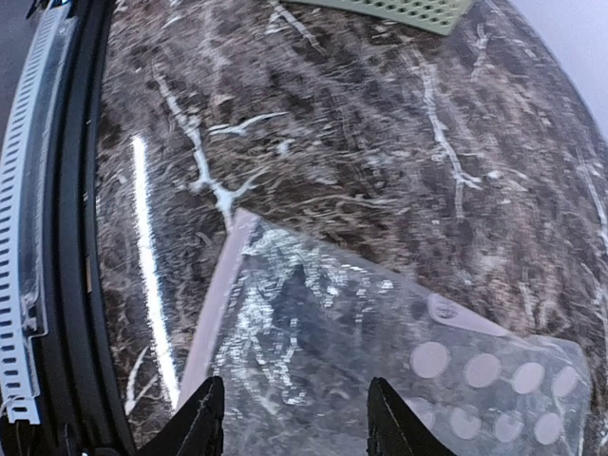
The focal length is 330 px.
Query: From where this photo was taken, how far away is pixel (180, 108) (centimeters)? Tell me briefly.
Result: The camera is separated from pixel (180, 108) by 28.0 centimeters.
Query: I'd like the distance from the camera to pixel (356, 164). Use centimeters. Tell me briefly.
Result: The camera is separated from pixel (356, 164) by 28.0 centimeters.
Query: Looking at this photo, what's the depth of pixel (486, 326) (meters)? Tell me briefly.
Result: Pixel (486, 326) is at a depth of 0.198 meters.
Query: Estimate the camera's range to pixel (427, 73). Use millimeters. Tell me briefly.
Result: Seen from the camera, pixel (427, 73) lies at a depth of 333 millimeters.
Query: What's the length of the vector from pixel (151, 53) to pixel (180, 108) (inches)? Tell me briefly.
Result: The estimated distance from pixel (180, 108) to pixel (151, 53) is 3.9 inches.
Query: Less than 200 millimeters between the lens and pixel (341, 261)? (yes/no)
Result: no
